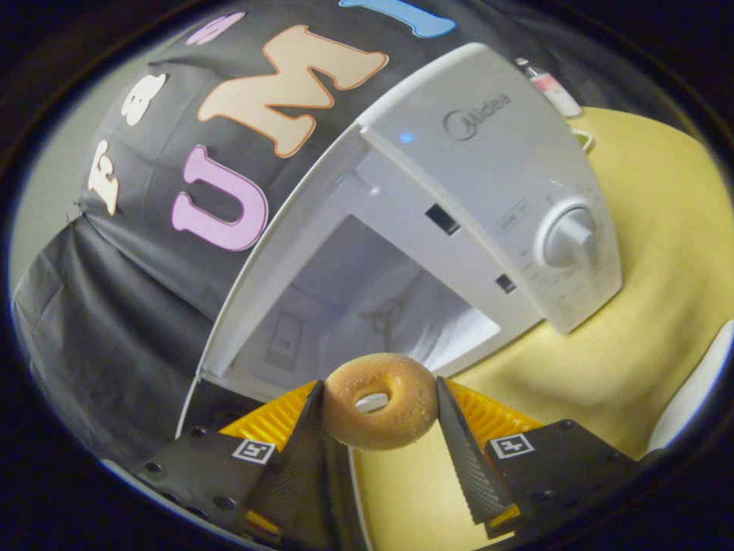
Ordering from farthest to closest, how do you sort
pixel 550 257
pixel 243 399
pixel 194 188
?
pixel 194 188 > pixel 243 399 > pixel 550 257

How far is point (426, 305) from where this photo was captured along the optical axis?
1.009 ft

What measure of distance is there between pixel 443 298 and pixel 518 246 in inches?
7.19

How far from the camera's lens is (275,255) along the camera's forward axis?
0.497 feet

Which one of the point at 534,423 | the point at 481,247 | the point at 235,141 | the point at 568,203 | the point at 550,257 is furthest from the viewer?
the point at 235,141

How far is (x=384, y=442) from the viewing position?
10.1cm

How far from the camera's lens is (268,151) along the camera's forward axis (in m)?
0.46

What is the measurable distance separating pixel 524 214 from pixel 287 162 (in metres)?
0.52

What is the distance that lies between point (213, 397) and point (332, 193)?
0.30 m

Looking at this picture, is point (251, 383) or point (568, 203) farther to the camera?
point (251, 383)

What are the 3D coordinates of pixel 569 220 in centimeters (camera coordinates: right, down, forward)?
(11.2, -3.6, 9.8)

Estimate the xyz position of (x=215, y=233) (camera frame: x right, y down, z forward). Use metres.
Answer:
(-0.419, -0.132, 0.576)

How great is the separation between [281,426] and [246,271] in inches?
4.65

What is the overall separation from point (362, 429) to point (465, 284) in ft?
0.44

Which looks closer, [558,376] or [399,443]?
[399,443]

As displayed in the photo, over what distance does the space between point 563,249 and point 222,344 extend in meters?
0.30

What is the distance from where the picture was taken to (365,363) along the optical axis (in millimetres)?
140

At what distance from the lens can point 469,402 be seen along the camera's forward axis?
0.333 ft

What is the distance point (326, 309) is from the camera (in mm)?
468

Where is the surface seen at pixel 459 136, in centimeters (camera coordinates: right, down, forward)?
(4.0, -6.9, 8.5)

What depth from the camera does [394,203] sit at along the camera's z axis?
0.13 meters

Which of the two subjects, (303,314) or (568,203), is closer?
(568,203)

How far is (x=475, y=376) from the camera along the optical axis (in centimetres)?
24.4
